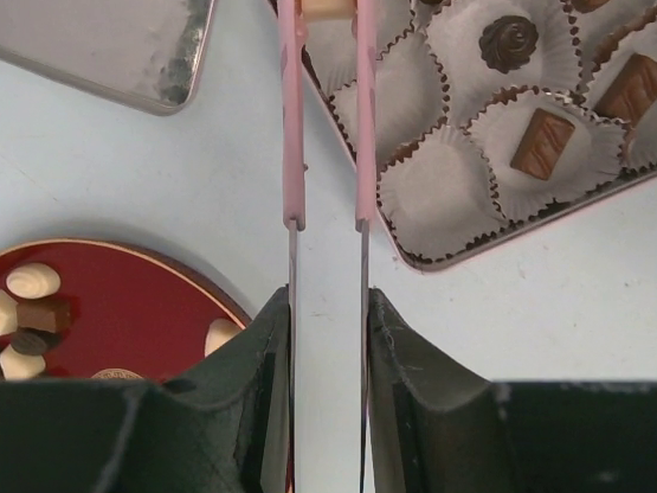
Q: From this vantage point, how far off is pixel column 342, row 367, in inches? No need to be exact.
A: I'd say 13 inches.
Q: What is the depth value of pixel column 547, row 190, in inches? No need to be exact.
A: Its depth is about 10 inches.
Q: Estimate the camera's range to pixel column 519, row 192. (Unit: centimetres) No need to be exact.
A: 27 centimetres.
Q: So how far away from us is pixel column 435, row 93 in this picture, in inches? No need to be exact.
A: Roughly 10 inches.
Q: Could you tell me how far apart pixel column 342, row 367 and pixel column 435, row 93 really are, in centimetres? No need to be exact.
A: Somewhere around 20 centimetres.
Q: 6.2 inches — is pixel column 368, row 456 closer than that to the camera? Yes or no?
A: no
